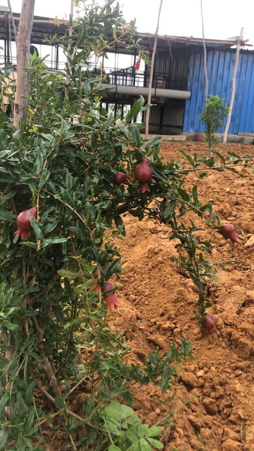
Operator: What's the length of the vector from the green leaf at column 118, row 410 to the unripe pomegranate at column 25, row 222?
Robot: 0.42 metres.
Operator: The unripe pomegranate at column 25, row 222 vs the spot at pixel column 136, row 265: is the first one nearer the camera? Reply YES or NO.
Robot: YES.
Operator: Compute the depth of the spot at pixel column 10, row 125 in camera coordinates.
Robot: 1.18 metres.
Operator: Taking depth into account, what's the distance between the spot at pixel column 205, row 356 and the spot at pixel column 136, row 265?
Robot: 0.39 metres.
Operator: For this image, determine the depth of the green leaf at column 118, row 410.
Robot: 1.12 metres.
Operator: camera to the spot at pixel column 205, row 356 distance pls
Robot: 1.33 metres.
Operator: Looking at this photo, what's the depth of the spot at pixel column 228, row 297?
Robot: 1.44 metres.
